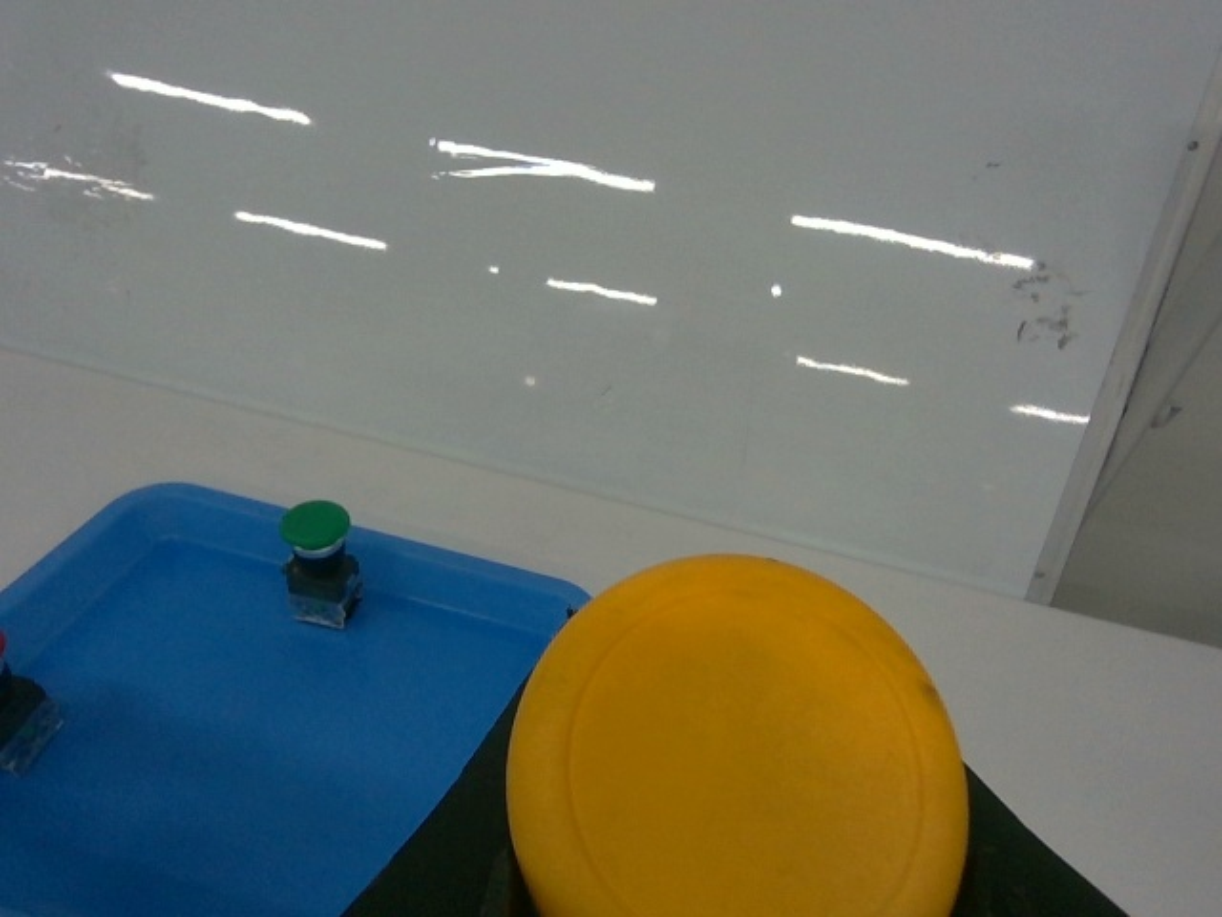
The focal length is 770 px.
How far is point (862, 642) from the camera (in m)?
0.070
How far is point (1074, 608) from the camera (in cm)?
60.8
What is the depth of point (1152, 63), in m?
0.505
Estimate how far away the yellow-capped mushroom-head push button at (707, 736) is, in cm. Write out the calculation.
Physical span ≈ 3.9 cm
Opposite edges: (512, 736), (953, 736)
Apparent span = 953 − 512 = 441 px
Depth = focal length × physical span ÷ apparent span = 770 × 3.9 ÷ 441 = 6.8 cm
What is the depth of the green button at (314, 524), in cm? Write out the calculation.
Physical span ≈ 3.7 cm
Opposite edges: (281, 536), (348, 514)
Apparent span = √((348 − 281)² + (536 − 514)²) = 71 px
Depth = focal length × physical span ÷ apparent span = 770 × 3.7 ÷ 71 = 40.1 cm
